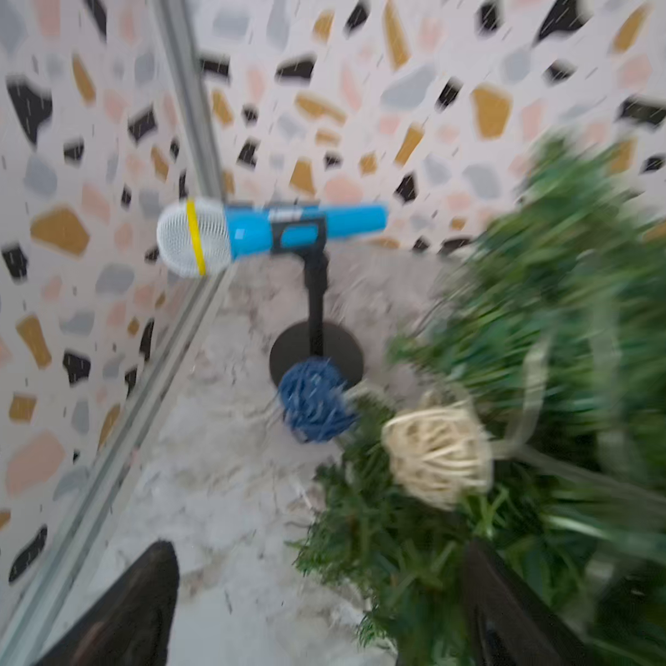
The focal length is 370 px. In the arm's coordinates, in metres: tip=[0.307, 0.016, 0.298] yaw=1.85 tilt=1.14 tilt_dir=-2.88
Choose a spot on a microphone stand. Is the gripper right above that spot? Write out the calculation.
Microphone stand: pixel (343, 350)
Spot straight below the gripper: (312, 633)
Error right in the picture ≈ 0.038 m
Error up in the picture ≈ 0.275 m
Picture right, in the arm's axes = (cos(yaw), sin(yaw)) = (cos(1.85), sin(1.85)) = (-0.276, 0.961)
Picture up, in the arm's axes = (-sin(yaw), cos(yaw)) = (-0.961, -0.276)
Move = error right * picture right + error up * picture up = 0.038 * (-0.276, 0.961) + 0.275 * (-0.961, -0.276) = (-0.275, -0.039) m
New position = tip + move = (0.307, 0.016) + (-0.275, -0.039) = (0.032, -0.023) m
Distance to move = sqrt((-0.275)^2 + (-0.039)^2) = 0.278 m
Lined up (within 0.02 m)? 0.278 >= 0.02, so no
